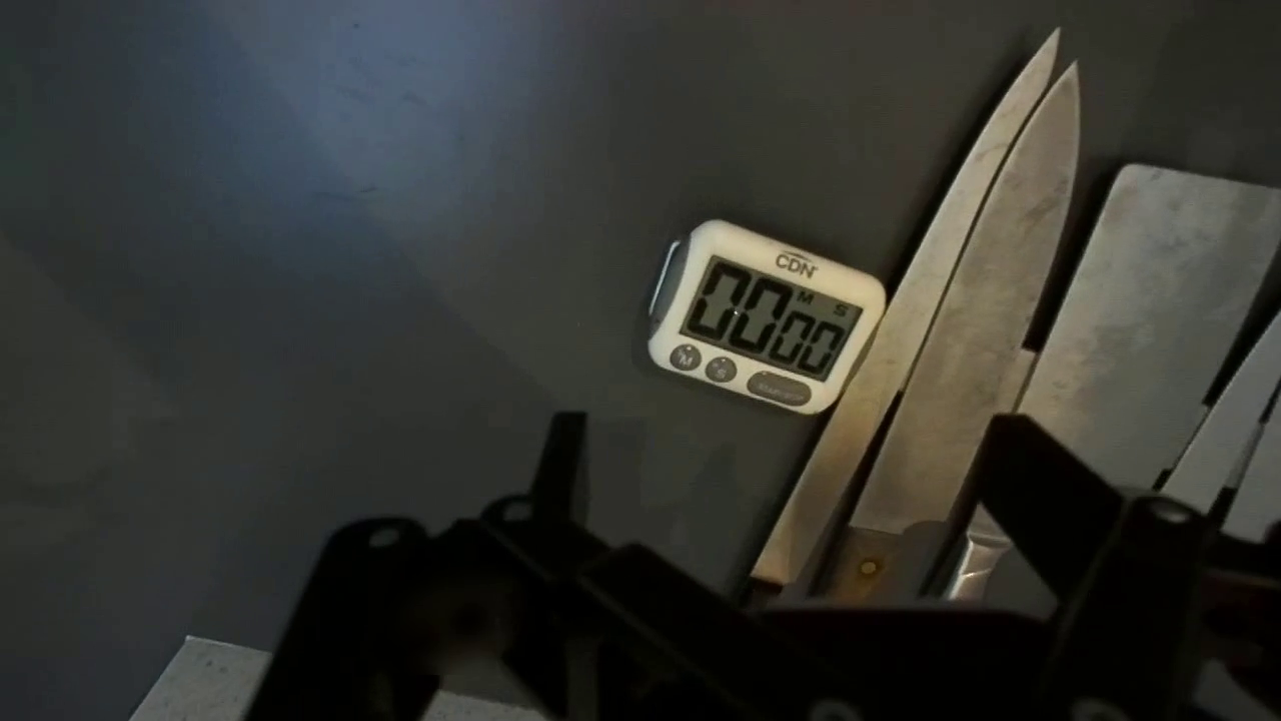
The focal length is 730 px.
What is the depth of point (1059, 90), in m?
0.261
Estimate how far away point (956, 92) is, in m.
0.271
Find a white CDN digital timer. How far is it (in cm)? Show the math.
Pixel: (765, 318)
Endpoints: (656, 281), (861, 357)
Span in the image = √((861 - 656)² + (357 - 281)²) = 219 px
Physical span ≈ 8.5 cm
Distance from the camera = focal length · physical span / span in the image = 730 · 8.5 / 219 = 28.3 cm
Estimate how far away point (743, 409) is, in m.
0.322
